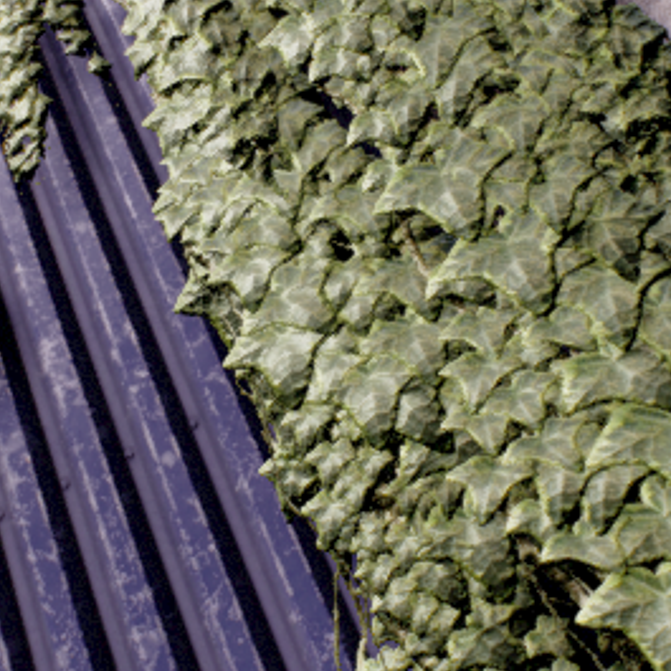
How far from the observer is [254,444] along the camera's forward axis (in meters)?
1.87

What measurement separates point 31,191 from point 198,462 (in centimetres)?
89

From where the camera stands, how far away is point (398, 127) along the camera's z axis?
1770 millimetres

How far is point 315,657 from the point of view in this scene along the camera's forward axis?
172 cm

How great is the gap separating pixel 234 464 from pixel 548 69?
1.12 m

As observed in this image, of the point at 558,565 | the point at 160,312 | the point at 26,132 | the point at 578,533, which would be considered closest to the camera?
the point at 578,533

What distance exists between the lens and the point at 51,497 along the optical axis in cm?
186

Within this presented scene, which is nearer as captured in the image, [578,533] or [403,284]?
[578,533]

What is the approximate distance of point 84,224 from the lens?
2.08 metres

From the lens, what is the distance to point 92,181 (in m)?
2.12

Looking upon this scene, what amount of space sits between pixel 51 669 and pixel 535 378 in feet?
3.83

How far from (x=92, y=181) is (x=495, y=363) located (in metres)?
1.19

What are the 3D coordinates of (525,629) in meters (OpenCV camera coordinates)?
(0.35, 0.54, 1.62)

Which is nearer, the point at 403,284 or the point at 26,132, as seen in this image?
the point at 403,284

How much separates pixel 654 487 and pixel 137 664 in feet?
3.53

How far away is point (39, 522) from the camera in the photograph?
184 centimetres

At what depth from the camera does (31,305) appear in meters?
2.01

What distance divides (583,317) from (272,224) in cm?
72

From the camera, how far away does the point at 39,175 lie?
214 centimetres

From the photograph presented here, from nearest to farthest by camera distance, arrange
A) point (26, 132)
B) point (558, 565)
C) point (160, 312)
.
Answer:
1. point (558, 565)
2. point (160, 312)
3. point (26, 132)

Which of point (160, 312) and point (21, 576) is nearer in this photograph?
point (21, 576)

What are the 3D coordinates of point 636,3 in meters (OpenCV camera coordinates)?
(0.72, -0.80, 1.95)

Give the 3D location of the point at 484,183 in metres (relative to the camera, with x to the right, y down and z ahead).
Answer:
(0.31, -0.32, 1.71)
